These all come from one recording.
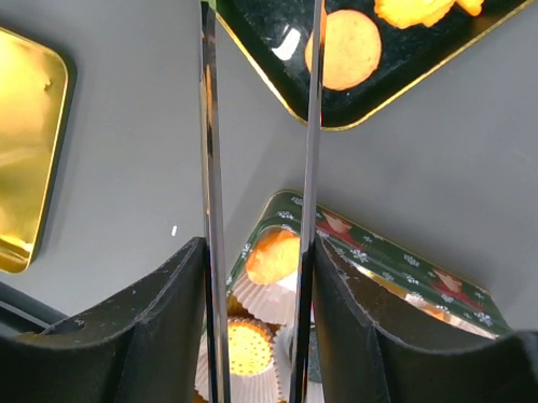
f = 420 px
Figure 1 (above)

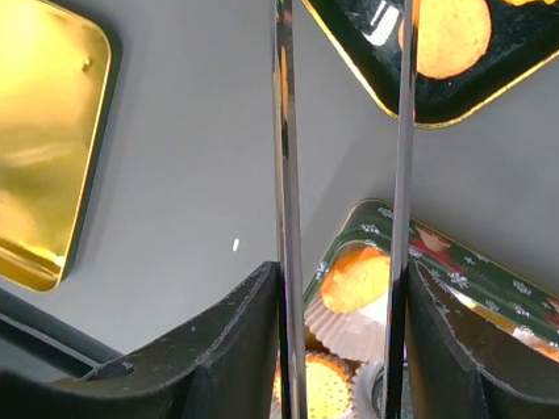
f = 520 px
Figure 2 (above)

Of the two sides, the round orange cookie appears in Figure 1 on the right.
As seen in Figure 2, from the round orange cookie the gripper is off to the left.
